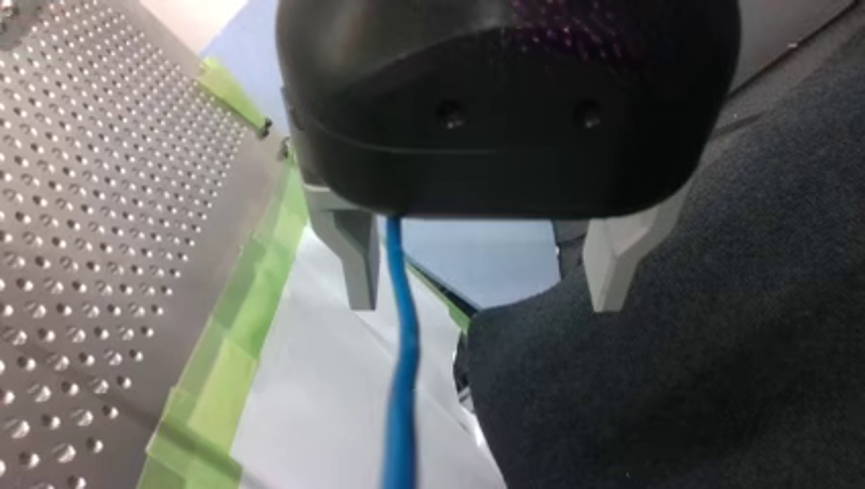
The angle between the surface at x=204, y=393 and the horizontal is 3 deg.
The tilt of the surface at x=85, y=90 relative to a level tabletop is 4 deg.
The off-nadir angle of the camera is 78 deg.
